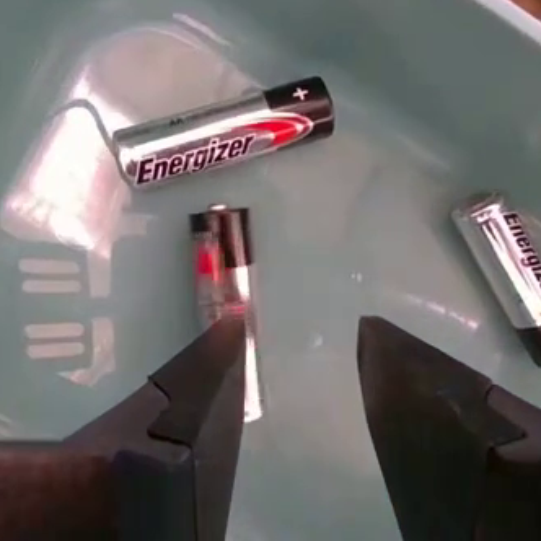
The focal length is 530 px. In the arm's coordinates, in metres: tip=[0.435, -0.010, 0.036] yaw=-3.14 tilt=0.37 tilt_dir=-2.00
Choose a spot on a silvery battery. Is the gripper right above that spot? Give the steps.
Silvery battery: pixel (224, 264)
Going straight down, the gripper lands at: (275, 327)
Error right in the image ≈ -0.015 m
Error up in the image ≈ 0.016 m
Image right, in the arm's axes = (cos(yaw), sin(yaw)) = (cos(-3.14), sin(-3.14)) = (-1.000, -0.002)
Image up, in the arm's axes = (-sin(yaw), cos(yaw)) = (0.002, -1.000)
Move = error right · image right + error up · image up = -0.015 · (-1.000, -0.002) + 0.016 · (0.002, -1.000) = (0.015, -0.016) m
Target = tip + move = (0.435, -0.010) + (0.015, -0.016) = (0.450, -0.026) m
Length of the move = √(0.015² + (-0.016)²) = 0.022 m
Lined up (within 0.02 m)? 0.022 ≥ 0.02, so no
